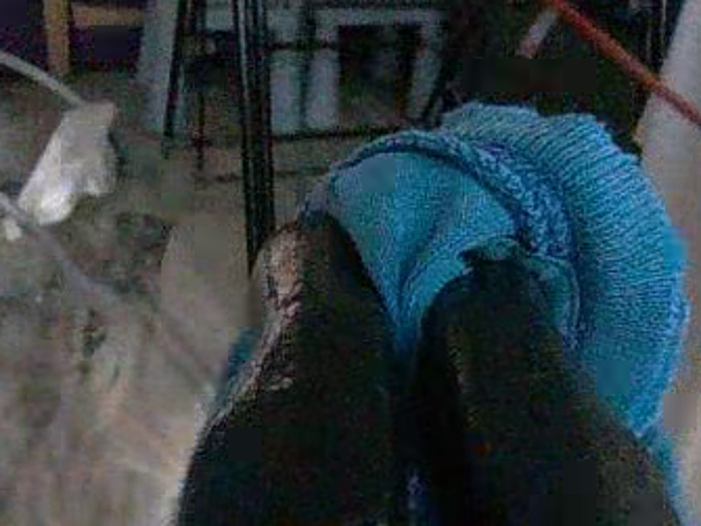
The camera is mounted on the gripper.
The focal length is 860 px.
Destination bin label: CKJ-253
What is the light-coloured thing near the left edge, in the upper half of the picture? It is a blurry whitish object that can't be clearly identified, with a pale cord-like strip near it.
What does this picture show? Two dark gripper fingers reach toward a bunched blue knitted cloth, with a mottled grey surface on the left and dark, thin-legged furniture in the background.
whats closer to the camera point (482, 399) or point (572, 181) Point (482, 399).
Of point (57, 428) and point (457, 273), which lies nearer to the camera? Point (457, 273).
Tell me if point (695, 17) is farther away than point (499, 392). Yes.
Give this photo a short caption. Gripper at a blue knitted cloth
I'm checking: the blue knit cloth located at (517, 216) further than 18 cm from the camera? No.
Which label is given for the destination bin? CKJ-253
